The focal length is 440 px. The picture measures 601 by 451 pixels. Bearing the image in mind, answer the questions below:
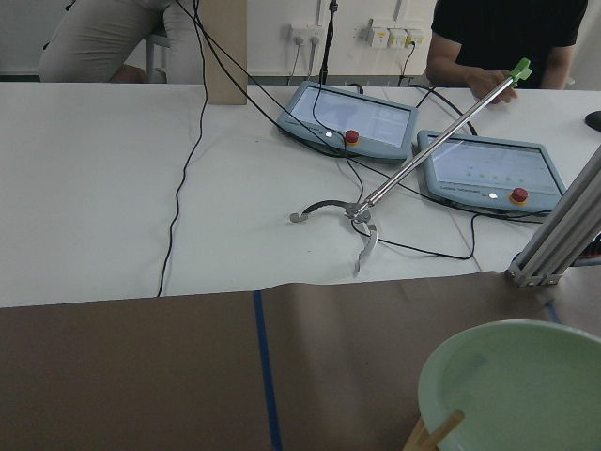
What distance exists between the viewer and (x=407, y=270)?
75.0 cm

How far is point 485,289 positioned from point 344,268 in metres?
0.224

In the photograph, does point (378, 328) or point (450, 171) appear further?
point (450, 171)

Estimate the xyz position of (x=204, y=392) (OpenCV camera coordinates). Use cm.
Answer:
(-10.6, 18.2, 48.1)

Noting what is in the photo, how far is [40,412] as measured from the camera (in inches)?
17.70

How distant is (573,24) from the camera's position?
1.353 metres

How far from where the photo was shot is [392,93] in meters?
1.147

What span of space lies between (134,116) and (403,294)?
697 mm

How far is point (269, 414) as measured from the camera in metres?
0.472

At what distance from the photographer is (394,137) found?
966 mm

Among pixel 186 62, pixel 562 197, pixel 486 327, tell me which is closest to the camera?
pixel 486 327

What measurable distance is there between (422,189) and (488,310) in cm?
35.9

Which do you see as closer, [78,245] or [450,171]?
[78,245]

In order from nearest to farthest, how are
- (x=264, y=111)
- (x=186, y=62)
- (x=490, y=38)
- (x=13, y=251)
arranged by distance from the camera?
1. (x=13, y=251)
2. (x=264, y=111)
3. (x=186, y=62)
4. (x=490, y=38)

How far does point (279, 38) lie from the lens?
2.262 metres

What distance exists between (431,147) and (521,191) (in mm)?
193

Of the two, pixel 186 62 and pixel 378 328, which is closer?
pixel 378 328

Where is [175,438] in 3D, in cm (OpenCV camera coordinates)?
(-12.9, 21.7, 44.7)

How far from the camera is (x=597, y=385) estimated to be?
1.005 ft

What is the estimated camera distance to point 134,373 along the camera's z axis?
487 mm

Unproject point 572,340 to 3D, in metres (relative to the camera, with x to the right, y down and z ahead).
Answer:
(0.189, 0.079, 0.302)

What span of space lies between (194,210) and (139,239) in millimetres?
110

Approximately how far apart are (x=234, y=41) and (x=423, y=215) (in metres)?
0.535
